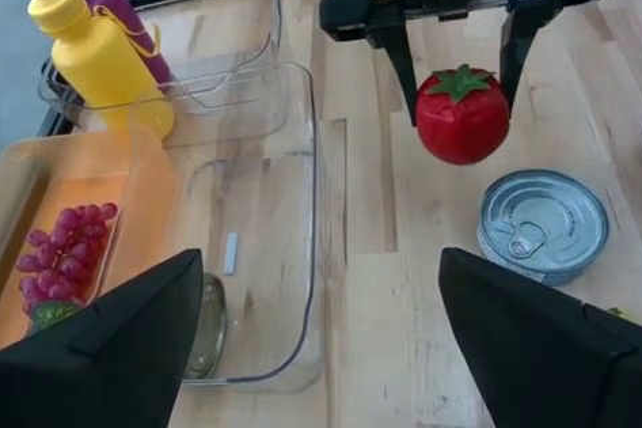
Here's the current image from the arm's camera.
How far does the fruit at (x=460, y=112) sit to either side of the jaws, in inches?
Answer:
right 4.1 inches
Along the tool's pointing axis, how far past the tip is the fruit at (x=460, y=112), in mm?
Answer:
192 millimetres
